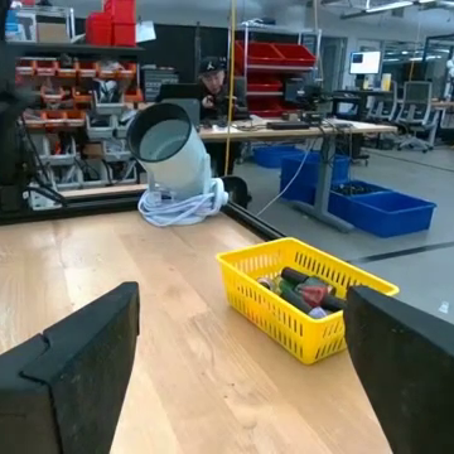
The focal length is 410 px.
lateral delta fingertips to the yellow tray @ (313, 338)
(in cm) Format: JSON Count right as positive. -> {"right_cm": 8.5}
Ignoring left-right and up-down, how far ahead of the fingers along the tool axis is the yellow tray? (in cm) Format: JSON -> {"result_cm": 19.3}
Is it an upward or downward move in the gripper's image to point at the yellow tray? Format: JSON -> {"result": "down"}
